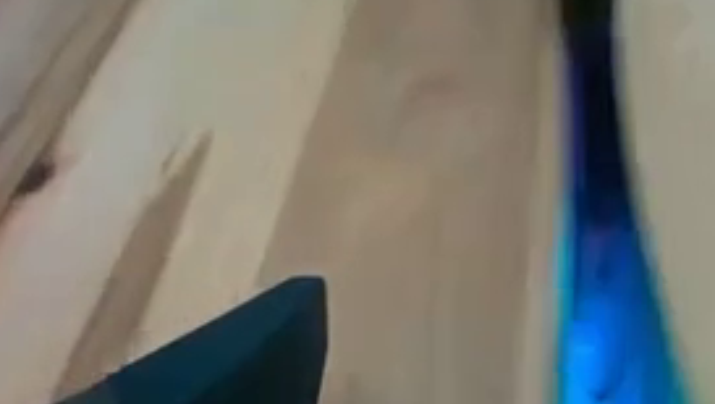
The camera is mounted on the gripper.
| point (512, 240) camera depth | 0.14 m. |
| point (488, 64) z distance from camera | 0.17 m. |
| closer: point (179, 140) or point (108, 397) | Point (108, 397). |
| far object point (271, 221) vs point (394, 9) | Point (394, 9). |
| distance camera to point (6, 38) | 0.21 m. |
